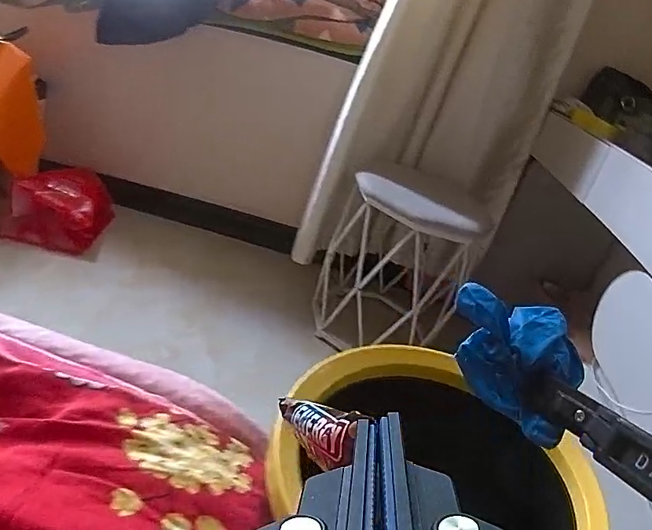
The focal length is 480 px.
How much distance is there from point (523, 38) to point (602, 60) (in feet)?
0.95

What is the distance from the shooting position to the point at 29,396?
10.87 inches

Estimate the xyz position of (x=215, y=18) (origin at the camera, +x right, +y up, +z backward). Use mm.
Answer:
(-323, 708, -1233)

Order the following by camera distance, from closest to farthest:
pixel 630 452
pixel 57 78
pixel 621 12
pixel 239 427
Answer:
1. pixel 630 452
2. pixel 239 427
3. pixel 621 12
4. pixel 57 78

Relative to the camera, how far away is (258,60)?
4.266 feet

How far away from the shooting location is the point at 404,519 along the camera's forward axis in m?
0.08

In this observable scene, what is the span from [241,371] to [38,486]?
0.87 m

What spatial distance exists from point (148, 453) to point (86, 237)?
1.20 m

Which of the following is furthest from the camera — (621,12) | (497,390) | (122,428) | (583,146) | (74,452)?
(621,12)

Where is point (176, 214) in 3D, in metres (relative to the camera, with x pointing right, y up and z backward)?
(-0.498, 0.174, -1.558)

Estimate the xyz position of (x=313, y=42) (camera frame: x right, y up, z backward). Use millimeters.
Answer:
(-44, 625, -1260)

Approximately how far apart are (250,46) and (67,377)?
1.21 metres

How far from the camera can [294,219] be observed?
153.6 cm

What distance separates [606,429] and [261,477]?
232 mm

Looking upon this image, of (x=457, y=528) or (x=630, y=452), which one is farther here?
(x=630, y=452)

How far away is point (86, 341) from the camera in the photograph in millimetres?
1019

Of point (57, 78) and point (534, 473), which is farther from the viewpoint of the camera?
point (57, 78)

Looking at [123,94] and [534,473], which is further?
[123,94]

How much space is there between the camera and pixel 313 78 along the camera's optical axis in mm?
1310

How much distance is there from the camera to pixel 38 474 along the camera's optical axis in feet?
0.76

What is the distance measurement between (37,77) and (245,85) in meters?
0.74

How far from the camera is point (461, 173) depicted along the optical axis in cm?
130.1

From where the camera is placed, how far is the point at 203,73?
1326 millimetres
